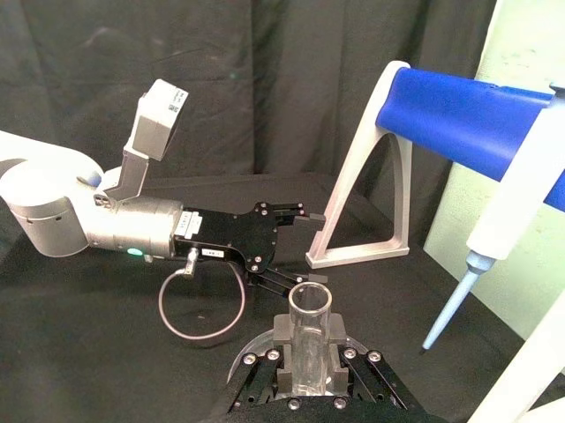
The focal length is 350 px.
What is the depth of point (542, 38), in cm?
63.3
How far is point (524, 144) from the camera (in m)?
0.224
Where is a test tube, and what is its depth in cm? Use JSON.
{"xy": [309, 297], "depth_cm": 14.3}
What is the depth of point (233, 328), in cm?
38.5
